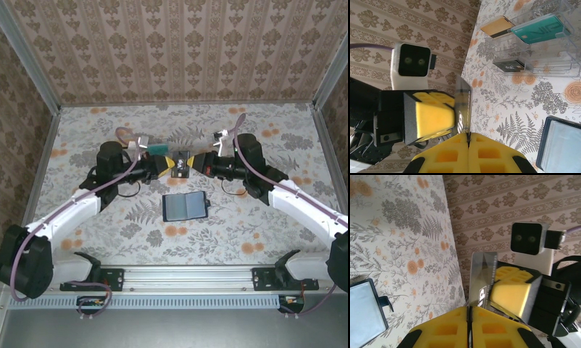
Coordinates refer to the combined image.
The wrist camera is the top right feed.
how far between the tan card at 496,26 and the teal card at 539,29 Roughly 10 cm
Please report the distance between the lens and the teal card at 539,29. Roughly 25 cm
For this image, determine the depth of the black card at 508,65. Roughly 36 cm
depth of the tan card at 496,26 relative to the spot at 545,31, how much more Roughly 8 cm
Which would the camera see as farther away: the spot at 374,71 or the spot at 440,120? The spot at 374,71
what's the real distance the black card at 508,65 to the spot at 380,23 Roughly 55 cm
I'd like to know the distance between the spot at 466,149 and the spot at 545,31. Roughly 27 cm
